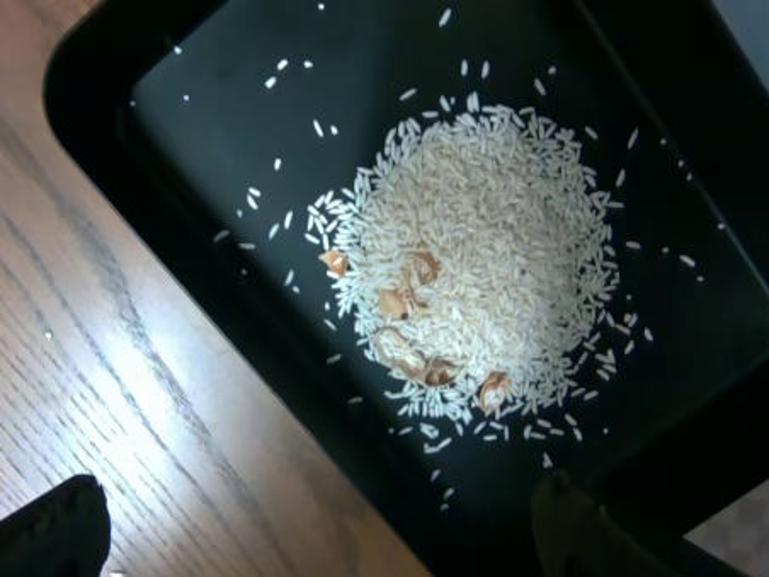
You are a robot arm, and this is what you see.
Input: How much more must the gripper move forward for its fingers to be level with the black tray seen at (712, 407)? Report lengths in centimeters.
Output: 12.1 cm
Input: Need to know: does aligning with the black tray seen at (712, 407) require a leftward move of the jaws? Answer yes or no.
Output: no
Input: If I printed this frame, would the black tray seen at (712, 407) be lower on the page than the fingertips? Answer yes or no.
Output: no
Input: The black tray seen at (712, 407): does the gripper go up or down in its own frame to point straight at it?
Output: down
